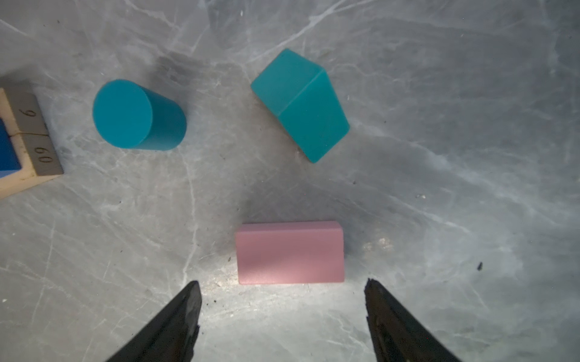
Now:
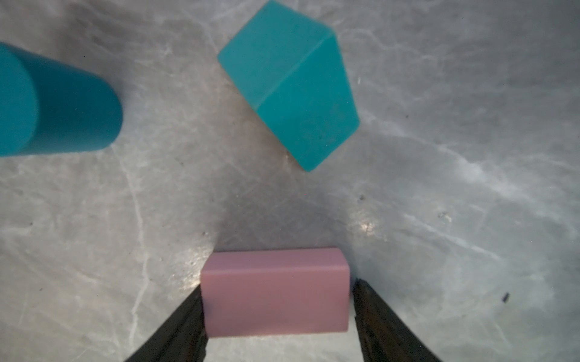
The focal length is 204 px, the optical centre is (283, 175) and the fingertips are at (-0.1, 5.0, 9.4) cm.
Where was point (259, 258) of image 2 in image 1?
[278, 226]
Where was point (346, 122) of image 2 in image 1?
[339, 127]
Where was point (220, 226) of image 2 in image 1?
[249, 203]
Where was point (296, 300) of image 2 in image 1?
[305, 254]
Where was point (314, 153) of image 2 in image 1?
[317, 149]
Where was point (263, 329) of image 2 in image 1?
[281, 277]
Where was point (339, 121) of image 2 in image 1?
[334, 126]
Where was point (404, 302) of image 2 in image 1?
[394, 268]
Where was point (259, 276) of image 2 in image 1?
[278, 235]
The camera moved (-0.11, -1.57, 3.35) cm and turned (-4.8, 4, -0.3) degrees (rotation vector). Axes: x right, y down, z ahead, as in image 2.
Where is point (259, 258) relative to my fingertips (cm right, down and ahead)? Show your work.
Same point in image 1: (278, 226)
Lens distortion: small
Corrected for the turn = (278, 226) rotated by (4.8, -4, 0.3) degrees = (264, 208)
Parallax in y = 208 - 258 = -50 px
Pixels from centre = 208 - 175 = 33 px
Depth = (focal length · move down - pixels from centre · move ahead) / parallax = (204 · (-1.57) - 33 · 3.35) / (-50) = (-320.28 - 110.55) / (-50) = -430.83 / (-50) = 8.6 cm
Right of the camera ≈ -1.0 cm
Down from the camera ≈ 3.3 cm
From the fingertips = (right, down, depth) - fingertips = (-1.0, 3.3, 8.6) - (-0.1, 5.0, 9.4) = (-0.9, -1.7, -0.8) cm
Between the fingers? no
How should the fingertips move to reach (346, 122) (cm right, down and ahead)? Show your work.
Same point in image 1: (339, 127)
Lens distortion: small
Corrected for the turn = (339, 127) rotated by (4.8, -4, 0.3) degrees = (325, 110)
Parallax in x = 325 - 346 = -21 px
Pixels from centre = 325 - 283 = 42 px
Depth = (focal length · move right - pixels from centre · move ahead) / parallax = (204 · (-0.11) - 42 · 3.35) / (-21) = (-22.44 - 140.7) / (-21) = -163.14 / (-21) = 7.8 cm
Right of the camera = (x - centre x) · depth / focal length = (346 - 283) · 7.8 / 204 = 2.4 cm
Down from the camera = (y - centre y) · depth / focal length = (122 - 175) · 7.8 / 204 = -2.0 cm
From the fingertips = (right, down, depth) - fingertips = (2.4, -2.0, 7.8) - (-0.1, 5.0, 9.4) = (2.5, -7.0, -1.6) cm
Between the fingers? no
